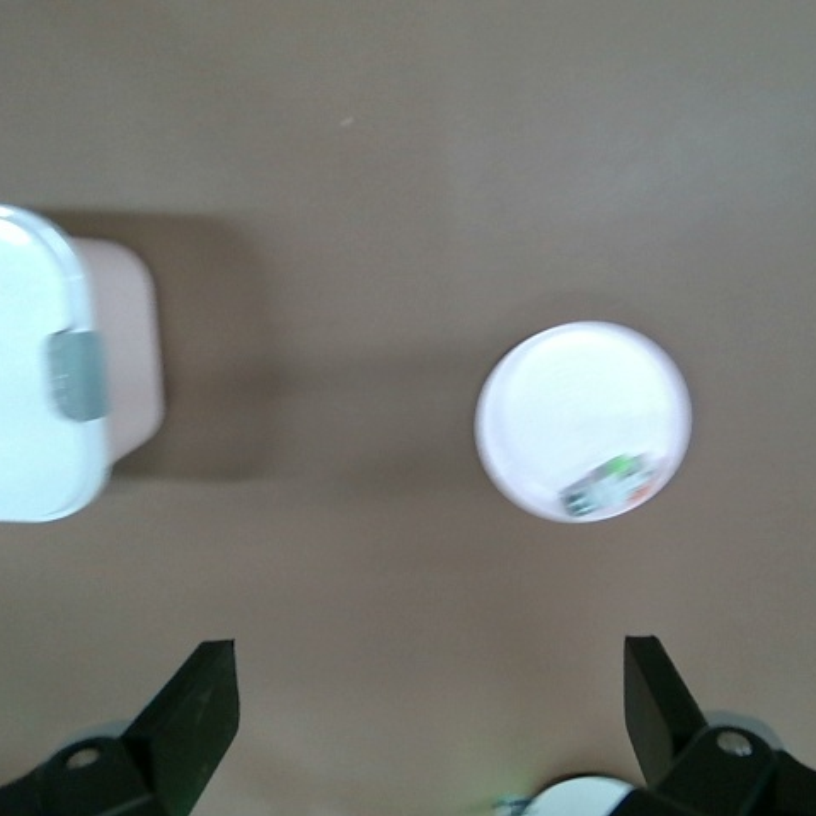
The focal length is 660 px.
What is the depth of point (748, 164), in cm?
54.5
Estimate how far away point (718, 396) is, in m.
0.592
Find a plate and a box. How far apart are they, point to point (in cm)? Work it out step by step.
Plate: at (581, 401), depth: about 60.3 cm
Box: at (2, 358), depth: about 47.7 cm
Gap in the image plane: about 44.4 cm
Depth gap = 60.3 - 47.7 = 12.6 cm
Straight-line distance = sqrt(gap in the image plane^2 + depth gap^2) = sqrt(44.4^2 + 12.6^2) = 46.2 cm
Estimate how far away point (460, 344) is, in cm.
60.2
